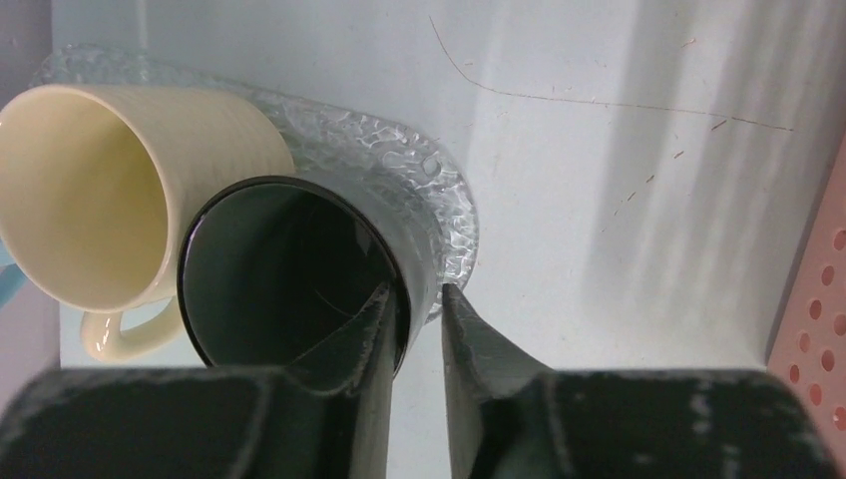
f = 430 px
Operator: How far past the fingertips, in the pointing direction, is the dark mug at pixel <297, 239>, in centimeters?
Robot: Around 6.0 centimeters to go.
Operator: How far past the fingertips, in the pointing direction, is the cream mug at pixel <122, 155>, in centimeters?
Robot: Around 9.5 centimeters to go.
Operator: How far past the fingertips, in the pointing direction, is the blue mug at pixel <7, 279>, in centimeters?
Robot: Around 5.1 centimeters to go.
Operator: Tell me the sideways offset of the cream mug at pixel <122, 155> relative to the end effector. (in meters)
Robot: It's 0.156 meters to the left.
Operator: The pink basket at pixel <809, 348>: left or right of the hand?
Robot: Pretty sure it's right.
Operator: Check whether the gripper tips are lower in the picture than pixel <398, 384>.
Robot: No.
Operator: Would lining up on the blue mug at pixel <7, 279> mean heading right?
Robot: No
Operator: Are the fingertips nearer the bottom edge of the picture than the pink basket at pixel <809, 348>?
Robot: No.
